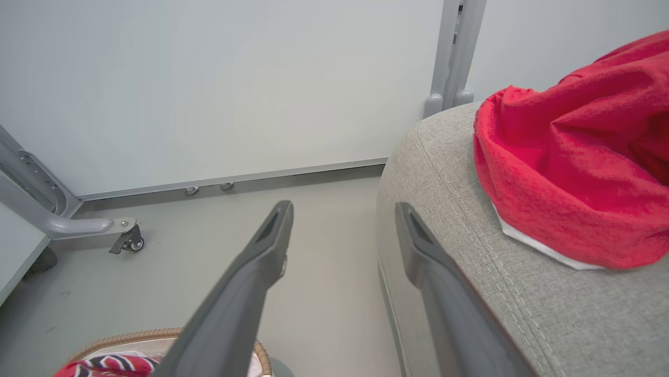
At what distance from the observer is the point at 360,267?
530 mm

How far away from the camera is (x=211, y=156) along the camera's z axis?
0.62 meters

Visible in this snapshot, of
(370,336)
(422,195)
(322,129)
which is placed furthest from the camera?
(322,129)

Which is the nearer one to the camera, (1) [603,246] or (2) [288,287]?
(1) [603,246]

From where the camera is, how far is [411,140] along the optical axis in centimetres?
30.7

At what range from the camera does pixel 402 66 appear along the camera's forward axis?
0.51 metres

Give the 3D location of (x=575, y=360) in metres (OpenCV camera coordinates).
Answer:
(0.124, 0.089, 0.124)

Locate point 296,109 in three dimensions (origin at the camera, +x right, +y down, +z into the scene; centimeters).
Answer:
(-8.2, -17.0, 55.5)

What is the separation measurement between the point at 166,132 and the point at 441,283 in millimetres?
654

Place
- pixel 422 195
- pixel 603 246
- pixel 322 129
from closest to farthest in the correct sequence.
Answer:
pixel 603 246 < pixel 422 195 < pixel 322 129

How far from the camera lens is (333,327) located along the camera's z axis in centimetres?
45.1

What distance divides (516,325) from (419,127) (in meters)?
0.23

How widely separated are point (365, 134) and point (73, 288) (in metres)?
0.76

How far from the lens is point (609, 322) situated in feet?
0.41

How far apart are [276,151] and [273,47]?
231mm

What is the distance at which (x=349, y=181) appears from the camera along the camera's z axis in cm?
72.2

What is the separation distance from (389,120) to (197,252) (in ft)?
1.78

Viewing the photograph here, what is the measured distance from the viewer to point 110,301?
0.53 meters

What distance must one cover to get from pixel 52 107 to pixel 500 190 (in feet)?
2.59

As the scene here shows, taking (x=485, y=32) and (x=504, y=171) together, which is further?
(x=485, y=32)

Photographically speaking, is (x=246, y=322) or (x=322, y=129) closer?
(x=246, y=322)

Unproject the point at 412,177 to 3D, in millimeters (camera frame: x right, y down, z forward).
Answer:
(84, -11, 273)

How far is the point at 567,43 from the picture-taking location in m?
0.50
